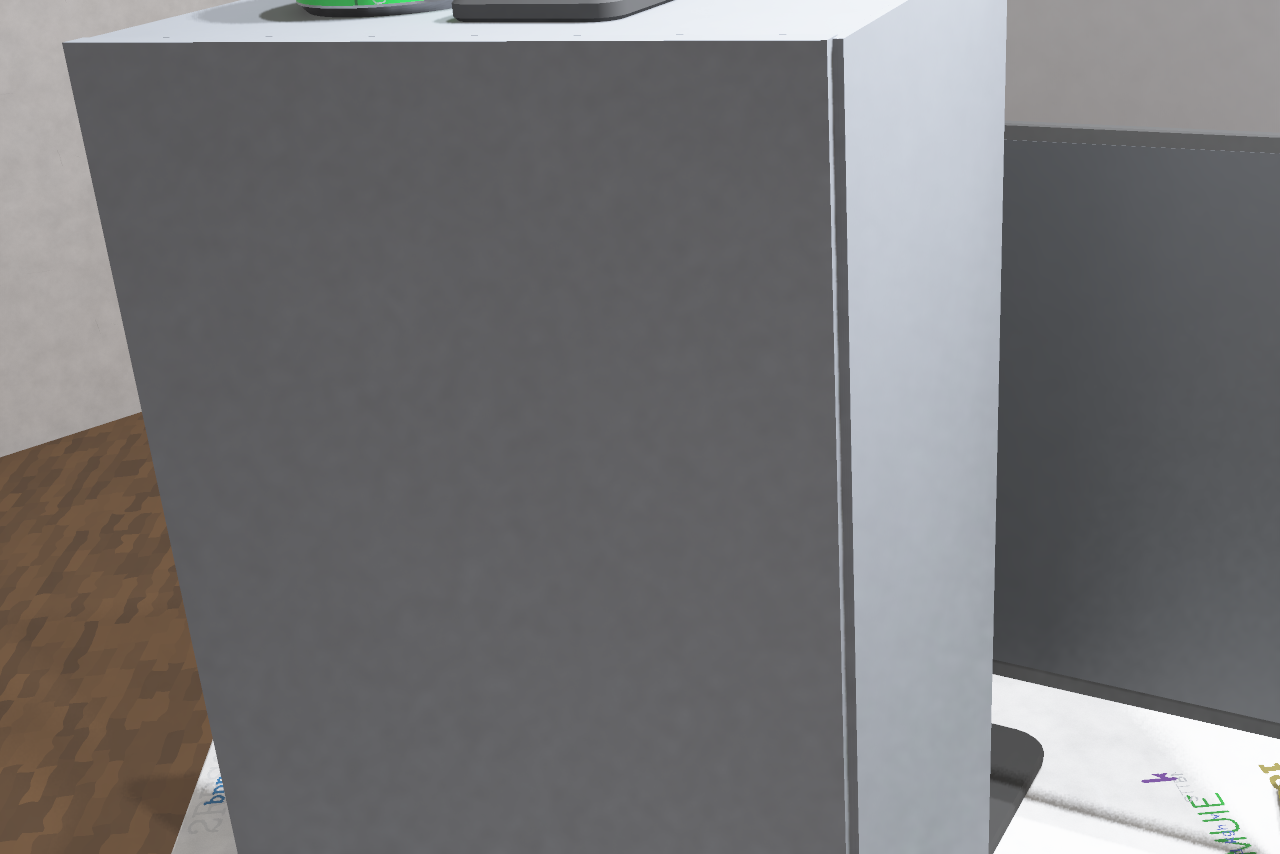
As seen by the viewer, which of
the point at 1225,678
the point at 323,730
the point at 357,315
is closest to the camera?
the point at 357,315

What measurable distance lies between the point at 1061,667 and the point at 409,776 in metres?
0.460

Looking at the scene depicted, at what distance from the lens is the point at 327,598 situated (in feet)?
2.099

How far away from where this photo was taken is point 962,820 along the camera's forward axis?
781mm

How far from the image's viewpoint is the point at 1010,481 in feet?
3.005

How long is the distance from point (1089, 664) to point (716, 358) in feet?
1.687

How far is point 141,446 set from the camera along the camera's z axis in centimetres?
342.5

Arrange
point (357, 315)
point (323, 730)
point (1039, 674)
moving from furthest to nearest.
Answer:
1. point (1039, 674)
2. point (323, 730)
3. point (357, 315)

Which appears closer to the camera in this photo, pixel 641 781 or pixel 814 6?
pixel 814 6

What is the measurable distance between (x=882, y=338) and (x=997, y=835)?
550 millimetres

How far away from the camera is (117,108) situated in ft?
1.913

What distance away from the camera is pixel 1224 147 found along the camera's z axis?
782 millimetres

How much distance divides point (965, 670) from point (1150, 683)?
0.752 feet

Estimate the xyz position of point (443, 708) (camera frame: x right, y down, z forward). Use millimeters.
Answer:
(-82, 118, 637)

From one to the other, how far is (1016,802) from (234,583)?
1.911 ft

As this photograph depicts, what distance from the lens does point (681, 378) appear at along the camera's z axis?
528 millimetres

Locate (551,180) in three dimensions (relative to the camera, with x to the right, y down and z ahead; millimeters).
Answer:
(-30, -84, 518)

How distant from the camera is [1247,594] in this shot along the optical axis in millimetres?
866

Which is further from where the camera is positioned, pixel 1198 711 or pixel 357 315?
pixel 1198 711

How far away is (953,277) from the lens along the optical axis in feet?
2.090

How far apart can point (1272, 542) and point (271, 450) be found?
21.79 inches

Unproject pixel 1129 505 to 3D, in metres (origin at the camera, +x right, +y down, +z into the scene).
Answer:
(0.284, 0.045, 0.883)

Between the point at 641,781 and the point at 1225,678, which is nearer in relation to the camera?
the point at 641,781
